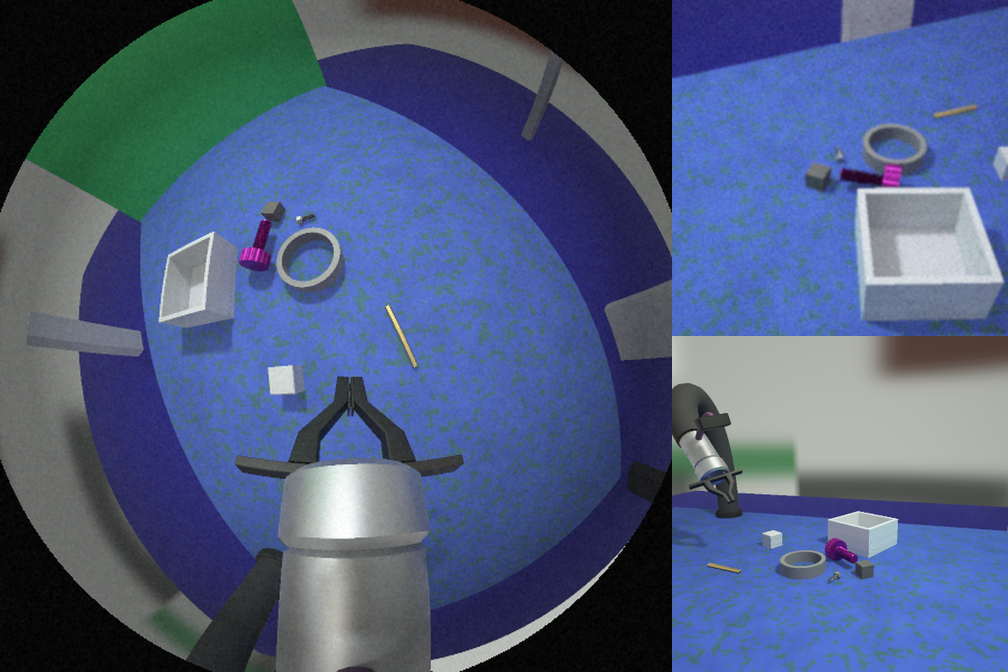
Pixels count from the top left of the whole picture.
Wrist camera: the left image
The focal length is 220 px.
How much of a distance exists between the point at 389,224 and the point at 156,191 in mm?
770

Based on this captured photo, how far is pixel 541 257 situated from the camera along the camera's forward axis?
0.752ft

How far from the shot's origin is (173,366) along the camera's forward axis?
359 millimetres

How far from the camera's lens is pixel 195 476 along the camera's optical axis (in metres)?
1.172

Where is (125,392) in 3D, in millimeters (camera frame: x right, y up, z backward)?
(-2130, -577, -1480)

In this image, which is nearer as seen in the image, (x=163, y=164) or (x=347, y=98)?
(x=347, y=98)

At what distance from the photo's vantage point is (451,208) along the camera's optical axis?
27.2 cm

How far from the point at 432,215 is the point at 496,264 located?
0.119 metres

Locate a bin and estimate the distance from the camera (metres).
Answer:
[191,282], 0.366 metres

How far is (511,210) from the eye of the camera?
0.811 ft

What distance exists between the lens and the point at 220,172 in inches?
16.12

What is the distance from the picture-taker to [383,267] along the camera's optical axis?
28.6cm

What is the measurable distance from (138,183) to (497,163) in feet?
6.547

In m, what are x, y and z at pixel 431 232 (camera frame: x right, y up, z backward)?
(0.137, 0.149, -0.276)

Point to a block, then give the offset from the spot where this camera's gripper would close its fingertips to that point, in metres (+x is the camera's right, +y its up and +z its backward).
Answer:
[285, 380], offset (-0.070, -0.022, -0.111)

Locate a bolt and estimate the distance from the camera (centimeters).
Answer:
(257, 256), 28.7 centimeters

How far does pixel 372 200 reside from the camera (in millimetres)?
302

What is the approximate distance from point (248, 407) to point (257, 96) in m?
0.842

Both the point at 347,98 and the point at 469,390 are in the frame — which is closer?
the point at 469,390

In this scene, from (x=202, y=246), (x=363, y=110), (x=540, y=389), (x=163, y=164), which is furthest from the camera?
(x=163, y=164)
